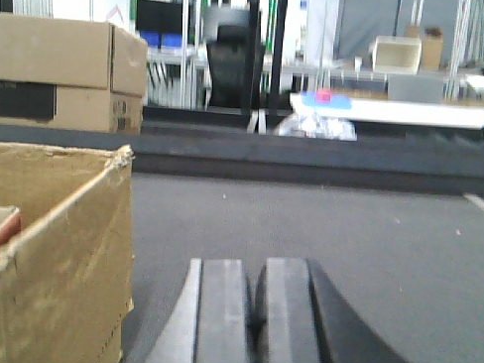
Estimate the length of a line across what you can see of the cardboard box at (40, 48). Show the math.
Actual size ≈ 12.6 cm
Opposite edges: (37, 83), (43, 18)
Apparent size = √((43 - 37)² + (83 - 18)²) = 65 px
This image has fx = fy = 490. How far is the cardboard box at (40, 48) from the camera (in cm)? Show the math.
Distance = focal length · actual size / apparent size = 490 · 12.6 / 65 = 95.0 cm
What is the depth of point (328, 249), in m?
0.712
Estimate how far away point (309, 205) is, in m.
0.879
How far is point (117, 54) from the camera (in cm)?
98.9
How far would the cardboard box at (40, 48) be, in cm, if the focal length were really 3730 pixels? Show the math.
Distance = focal length · actual size / apparent size = 3730 · 12.6 / 65 = 723.0 cm
